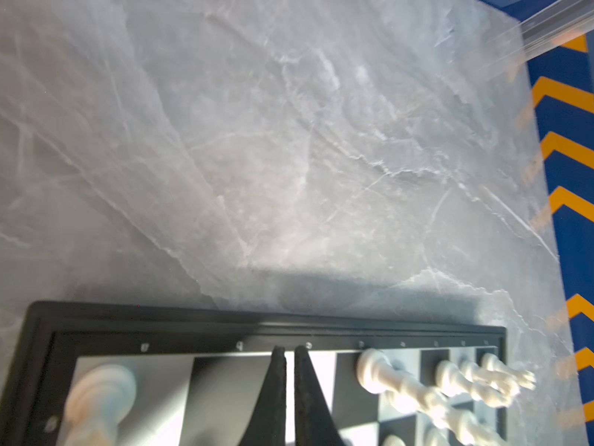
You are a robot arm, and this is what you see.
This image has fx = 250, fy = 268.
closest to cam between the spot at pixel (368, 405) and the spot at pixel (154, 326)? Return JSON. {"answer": "spot at pixel (154, 326)"}
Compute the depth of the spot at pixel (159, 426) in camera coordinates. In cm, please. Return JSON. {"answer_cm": 8.9}
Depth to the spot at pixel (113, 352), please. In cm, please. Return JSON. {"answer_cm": 8.4}
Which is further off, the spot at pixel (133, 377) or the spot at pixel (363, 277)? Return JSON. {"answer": "spot at pixel (363, 277)"}
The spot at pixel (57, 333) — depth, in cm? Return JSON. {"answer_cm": 7.6}
